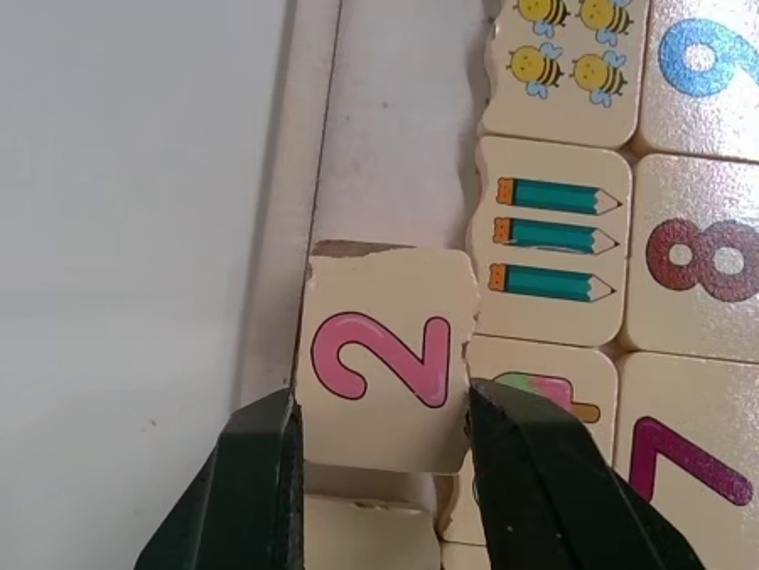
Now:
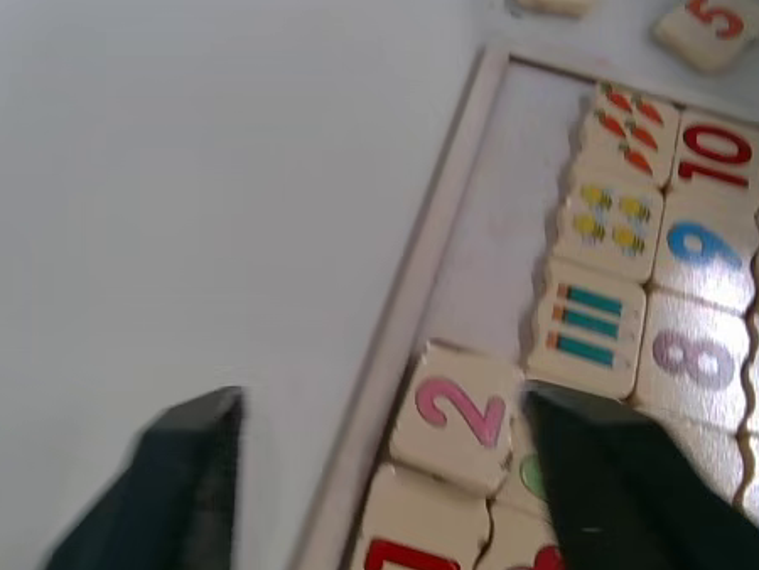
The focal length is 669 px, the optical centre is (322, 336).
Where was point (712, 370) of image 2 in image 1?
[735, 268]
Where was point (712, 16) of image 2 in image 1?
out of view
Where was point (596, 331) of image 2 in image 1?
[561, 247]
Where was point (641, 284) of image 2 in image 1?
[623, 149]
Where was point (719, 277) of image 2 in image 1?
[742, 108]
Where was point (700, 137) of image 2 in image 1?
out of view
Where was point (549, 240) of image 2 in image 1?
[477, 98]
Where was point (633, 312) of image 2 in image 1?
[614, 202]
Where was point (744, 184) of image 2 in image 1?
out of view
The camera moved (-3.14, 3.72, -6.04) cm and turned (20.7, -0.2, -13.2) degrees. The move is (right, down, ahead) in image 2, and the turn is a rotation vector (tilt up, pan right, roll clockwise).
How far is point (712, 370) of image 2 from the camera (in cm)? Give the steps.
In image 1: (735, 268)
Lens distortion: small
Without the rotation = (735, 268) rotated by (-20.7, 0.2, 13.2) degrees = (738, 617)
Shift in y = 617 − 370 = 247 px
Pixels from centre = 617 − 336 = 281 px
Depth = (focal length × move down − pixels from centre × move ahead) ÷ shift = (669 × 3.72 − 281 × (-6.04)) ÷ 247 = (2488.68 − (-1697.24)) ÷ 247 = 4185.92 ÷ 247 = 16.9 cm
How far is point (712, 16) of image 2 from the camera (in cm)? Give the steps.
In image 1: out of view, so can't triangulate
Depth ≈ 23.2 cm
